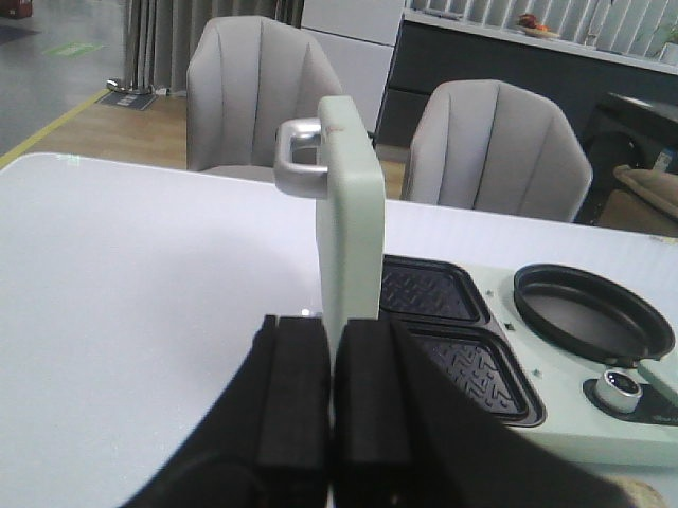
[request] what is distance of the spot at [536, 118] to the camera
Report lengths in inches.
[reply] about 54.2 inches
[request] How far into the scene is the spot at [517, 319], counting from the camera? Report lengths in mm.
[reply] about 538 millimetres
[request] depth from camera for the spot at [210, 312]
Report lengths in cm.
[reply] about 55.3 centimetres
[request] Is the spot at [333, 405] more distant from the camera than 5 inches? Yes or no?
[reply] no
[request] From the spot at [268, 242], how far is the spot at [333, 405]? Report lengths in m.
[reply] about 0.625 metres
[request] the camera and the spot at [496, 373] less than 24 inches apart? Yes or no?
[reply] yes
